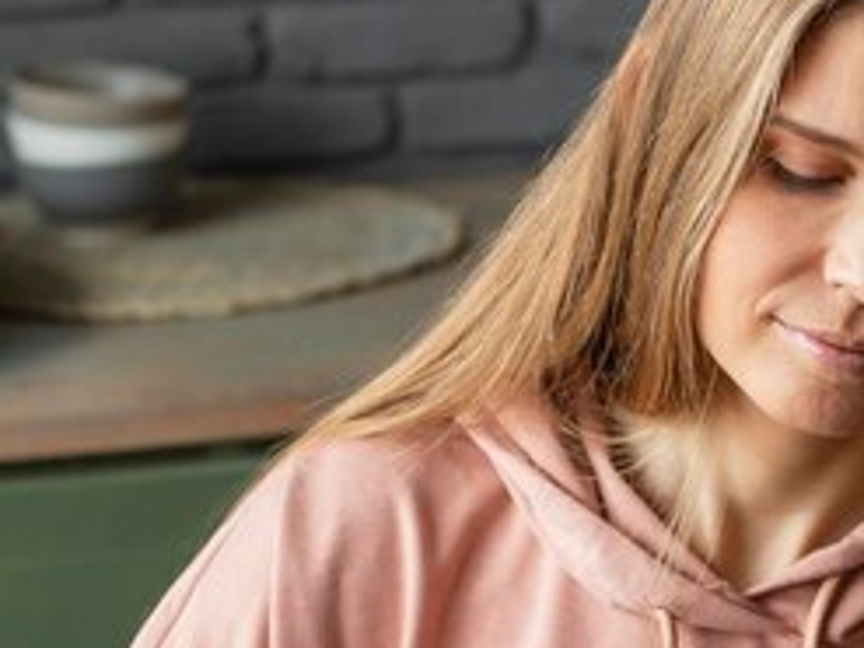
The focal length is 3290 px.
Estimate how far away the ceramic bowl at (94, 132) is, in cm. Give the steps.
Edge pixels: (0, 123), (190, 123)
True size ≈ 13.9 cm
Apparent size = 190 - 0 = 190 px
Depth = focal length * true size / apparent size = 3290 * 13.9 / 190 = 240.7 cm
